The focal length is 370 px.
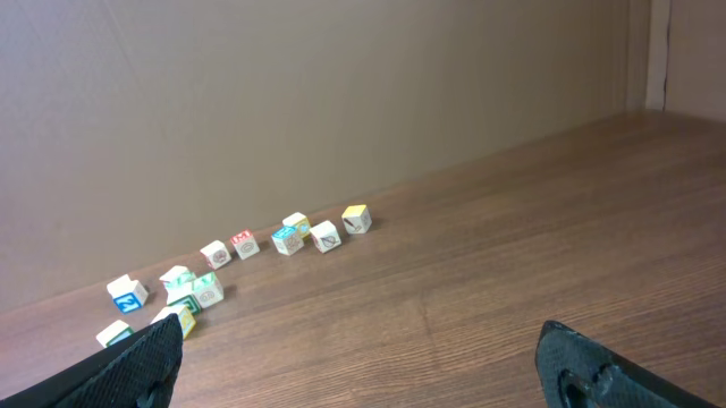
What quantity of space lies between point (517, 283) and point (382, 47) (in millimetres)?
385

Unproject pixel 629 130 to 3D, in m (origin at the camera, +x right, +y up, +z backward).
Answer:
(0.417, 0.112, -0.563)

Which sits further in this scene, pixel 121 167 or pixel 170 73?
pixel 121 167

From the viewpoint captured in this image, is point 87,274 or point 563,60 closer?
point 563,60

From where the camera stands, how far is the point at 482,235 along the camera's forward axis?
0.439m

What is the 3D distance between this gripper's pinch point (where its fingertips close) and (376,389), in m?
0.234

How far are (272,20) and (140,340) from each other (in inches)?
20.95

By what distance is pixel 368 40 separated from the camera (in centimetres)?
54.1

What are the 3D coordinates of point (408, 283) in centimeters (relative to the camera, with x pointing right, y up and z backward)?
(5.4, -8.8, -40.1)

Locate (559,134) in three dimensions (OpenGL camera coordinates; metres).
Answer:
(0.344, 0.118, -0.627)

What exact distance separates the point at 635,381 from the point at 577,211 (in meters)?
0.415

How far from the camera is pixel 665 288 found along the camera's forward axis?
30.0cm

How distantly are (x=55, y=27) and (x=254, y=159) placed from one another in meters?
0.314

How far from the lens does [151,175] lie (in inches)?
23.38

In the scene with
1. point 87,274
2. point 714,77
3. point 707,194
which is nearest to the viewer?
point 707,194

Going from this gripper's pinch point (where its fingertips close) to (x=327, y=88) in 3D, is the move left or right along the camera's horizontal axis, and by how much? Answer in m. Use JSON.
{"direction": "left", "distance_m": 0.049}

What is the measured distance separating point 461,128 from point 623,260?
0.334 m

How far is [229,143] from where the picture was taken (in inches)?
23.03

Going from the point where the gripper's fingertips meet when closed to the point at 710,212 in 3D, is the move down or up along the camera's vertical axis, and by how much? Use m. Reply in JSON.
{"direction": "up", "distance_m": 0.026}

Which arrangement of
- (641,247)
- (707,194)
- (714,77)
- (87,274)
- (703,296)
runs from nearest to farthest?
(703,296) → (641,247) → (707,194) → (714,77) → (87,274)

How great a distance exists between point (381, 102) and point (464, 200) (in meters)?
0.200

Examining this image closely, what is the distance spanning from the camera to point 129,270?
660 mm

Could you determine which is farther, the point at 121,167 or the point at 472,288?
the point at 121,167

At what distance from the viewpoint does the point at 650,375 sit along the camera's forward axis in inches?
2.58

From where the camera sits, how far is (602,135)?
579 millimetres

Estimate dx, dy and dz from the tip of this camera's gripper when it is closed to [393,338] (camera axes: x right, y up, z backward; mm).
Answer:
(32, -90, -246)

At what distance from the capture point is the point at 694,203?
0.378 meters
